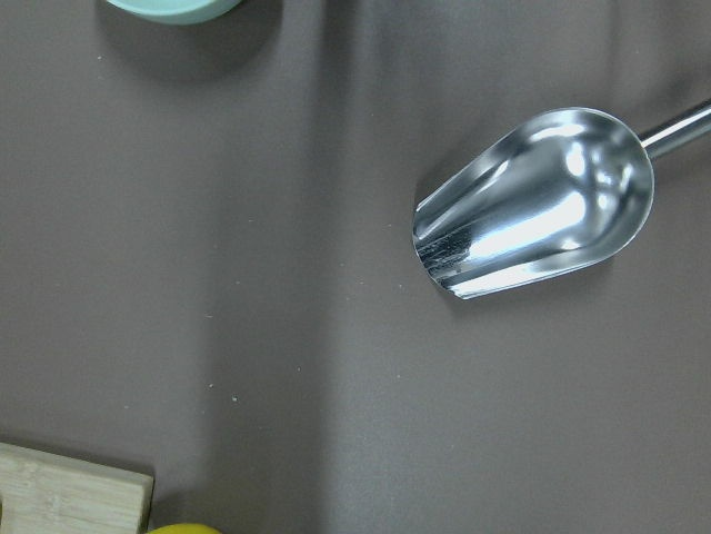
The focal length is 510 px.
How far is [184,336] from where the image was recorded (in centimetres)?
36.3

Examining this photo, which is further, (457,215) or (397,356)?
(397,356)

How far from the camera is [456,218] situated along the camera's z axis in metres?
0.334

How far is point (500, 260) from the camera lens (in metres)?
0.332

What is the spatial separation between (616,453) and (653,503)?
43 mm

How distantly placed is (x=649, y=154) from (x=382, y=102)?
6.65 inches

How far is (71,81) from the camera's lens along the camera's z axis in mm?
364

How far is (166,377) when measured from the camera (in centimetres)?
36.5

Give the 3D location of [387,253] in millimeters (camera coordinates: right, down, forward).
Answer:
(21, -8, 354)

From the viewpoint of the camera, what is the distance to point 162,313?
0.364 m

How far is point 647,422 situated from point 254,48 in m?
0.370

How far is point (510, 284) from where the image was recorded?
0.329 m

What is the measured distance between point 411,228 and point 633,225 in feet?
0.445

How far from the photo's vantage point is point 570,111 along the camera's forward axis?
1.010ft

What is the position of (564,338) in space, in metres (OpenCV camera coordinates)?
(0.141, 0.050, 0.348)

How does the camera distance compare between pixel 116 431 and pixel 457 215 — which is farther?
pixel 116 431

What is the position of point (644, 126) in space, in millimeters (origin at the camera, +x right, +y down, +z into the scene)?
(192, -93, 342)

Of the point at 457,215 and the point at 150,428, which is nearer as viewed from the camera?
the point at 457,215

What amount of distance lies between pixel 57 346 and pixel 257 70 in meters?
0.243

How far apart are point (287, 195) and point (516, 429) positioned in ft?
0.739

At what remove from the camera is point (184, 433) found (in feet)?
1.198
